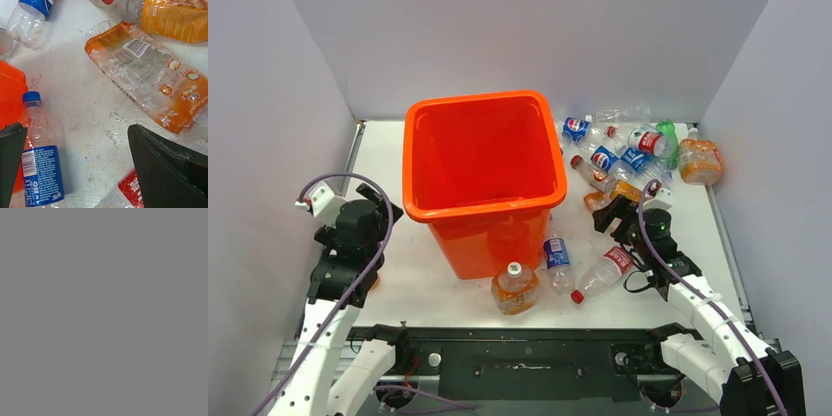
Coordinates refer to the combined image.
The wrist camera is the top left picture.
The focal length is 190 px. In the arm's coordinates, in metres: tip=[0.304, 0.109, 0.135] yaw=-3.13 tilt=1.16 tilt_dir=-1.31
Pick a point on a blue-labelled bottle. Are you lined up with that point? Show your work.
Blue-labelled bottle: at (38, 169)
Spot straight below the gripper: (124, 135)
Error right in the picture: about -0.108 m
Error up in the picture: about -0.047 m
Picture right, in the arm's axes = (cos(yaw), sin(yaw)) = (cos(-3.13), sin(-3.13)) = (-1.000, -0.012)
Picture up, in the arm's axes = (-sin(yaw), cos(yaw)) = (0.012, -1.000)
Move = error right * picture right + error up * picture up = -0.108 * (-1.000, -0.012) + (-0.047) * (0.012, -1.000) = (0.107, 0.048) m
Target = tip + move = (0.304, 0.109) + (0.107, 0.048) = (0.411, 0.157) m
Distance to move = sqrt(0.107^2 + 0.048^2) = 0.117 m
Lined up (within 0.02 m)? 0.117 >= 0.02, so no
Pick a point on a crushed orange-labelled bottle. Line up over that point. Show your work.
Crushed orange-labelled bottle: at (154, 82)
Spot straight below the gripper: (124, 135)
Error right in the picture: about 0.049 m
Error up in the picture: about 0.056 m
Picture right, in the arm's axes = (cos(yaw), sin(yaw)) = (cos(-3.13), sin(-3.13)) = (-1.000, -0.012)
Picture up, in the arm's axes = (-sin(yaw), cos(yaw)) = (0.012, -1.000)
Move = error right * picture right + error up * picture up = 0.049 * (-1.000, -0.012) + 0.056 * (0.012, -1.000) = (-0.048, -0.057) m
Target = tip + move = (0.304, 0.109) + (-0.048, -0.057) = (0.256, 0.052) m
Distance to move = sqrt((-0.048)^2 + (-0.057)^2) = 0.075 m
Lined up to begin with (within 0.02 m)? 0.075 >= 0.02, so no
